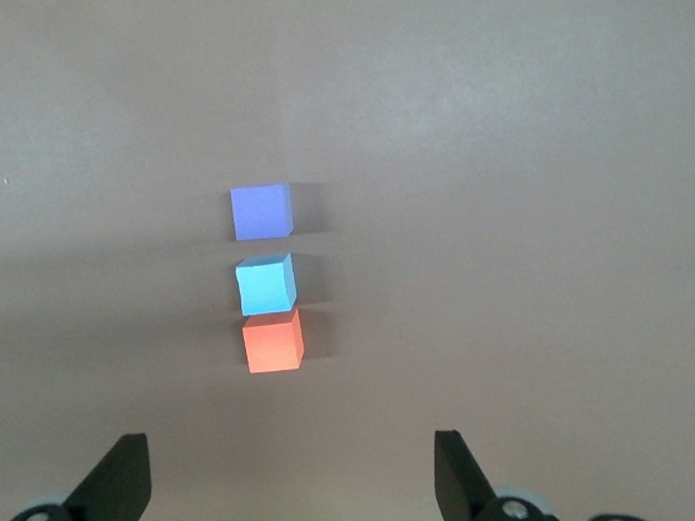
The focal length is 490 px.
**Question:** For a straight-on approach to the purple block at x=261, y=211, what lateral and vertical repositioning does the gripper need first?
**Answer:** 2.2 inches to the left / 2.9 inches up.

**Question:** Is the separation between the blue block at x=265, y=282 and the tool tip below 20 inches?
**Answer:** Yes.

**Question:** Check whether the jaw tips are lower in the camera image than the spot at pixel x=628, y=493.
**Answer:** No.

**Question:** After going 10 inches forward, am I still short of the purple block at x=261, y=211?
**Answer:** Yes.

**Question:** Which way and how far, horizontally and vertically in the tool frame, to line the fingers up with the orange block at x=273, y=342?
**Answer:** 1.9 inches to the left / 3.3 inches down.

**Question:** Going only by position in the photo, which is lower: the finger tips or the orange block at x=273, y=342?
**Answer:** The finger tips.

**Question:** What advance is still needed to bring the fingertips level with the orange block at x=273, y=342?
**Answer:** 16.4 inches.

